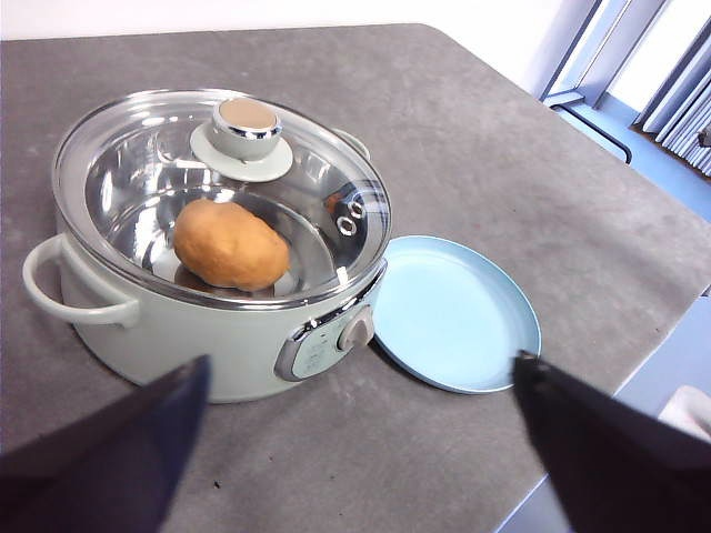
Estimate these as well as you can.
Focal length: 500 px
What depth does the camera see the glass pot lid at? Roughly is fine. Relative to the camera, the glass pot lid sits at a depth of 39 cm.
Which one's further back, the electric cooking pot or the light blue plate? Out of the electric cooking pot and the light blue plate, the one further from the camera is the light blue plate.
